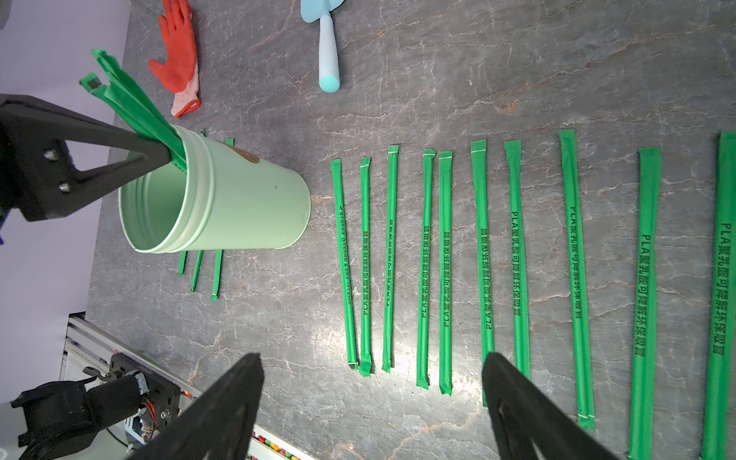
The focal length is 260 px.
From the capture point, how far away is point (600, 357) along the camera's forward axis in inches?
8.48

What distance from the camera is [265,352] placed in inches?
13.99

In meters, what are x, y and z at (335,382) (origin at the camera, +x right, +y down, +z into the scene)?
(-0.040, 0.178, 0.309)

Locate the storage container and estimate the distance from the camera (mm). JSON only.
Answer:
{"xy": [246, 200], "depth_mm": 251}

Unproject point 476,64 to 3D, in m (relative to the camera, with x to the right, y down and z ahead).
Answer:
(0.112, -0.156, 0.271)

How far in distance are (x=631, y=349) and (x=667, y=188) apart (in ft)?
0.407

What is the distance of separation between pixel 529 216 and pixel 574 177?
0.152 feet

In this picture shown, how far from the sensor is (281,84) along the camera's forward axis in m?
0.378

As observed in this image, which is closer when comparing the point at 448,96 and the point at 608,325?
the point at 608,325

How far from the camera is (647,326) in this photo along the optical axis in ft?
0.663

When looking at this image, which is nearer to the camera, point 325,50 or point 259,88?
point 325,50

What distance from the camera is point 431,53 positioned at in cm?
29.1

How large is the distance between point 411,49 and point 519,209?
20.9 cm

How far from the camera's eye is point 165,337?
0.444 metres

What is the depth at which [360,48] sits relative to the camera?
0.329 meters

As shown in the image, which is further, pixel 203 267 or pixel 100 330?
pixel 100 330

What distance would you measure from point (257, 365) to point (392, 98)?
11.46 inches

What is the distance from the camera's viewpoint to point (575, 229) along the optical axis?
225mm
